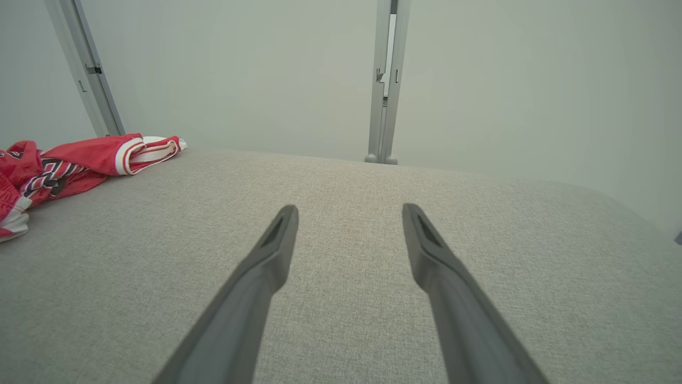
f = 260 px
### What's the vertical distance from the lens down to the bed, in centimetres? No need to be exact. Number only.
21

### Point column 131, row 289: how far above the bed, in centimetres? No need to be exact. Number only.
0

